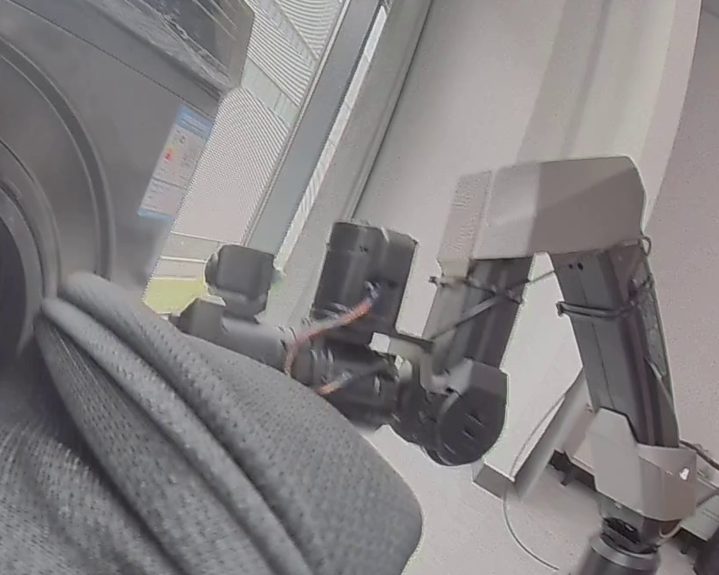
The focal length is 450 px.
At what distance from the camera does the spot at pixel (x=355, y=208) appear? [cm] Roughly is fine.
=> 244 cm
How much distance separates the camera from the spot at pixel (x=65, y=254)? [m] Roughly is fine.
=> 0.32 m
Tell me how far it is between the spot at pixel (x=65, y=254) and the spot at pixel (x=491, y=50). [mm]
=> 2549 mm
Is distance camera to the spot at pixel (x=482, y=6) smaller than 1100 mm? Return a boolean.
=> False
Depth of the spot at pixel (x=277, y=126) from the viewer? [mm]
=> 1889 mm
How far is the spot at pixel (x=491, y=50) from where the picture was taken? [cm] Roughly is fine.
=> 233 cm
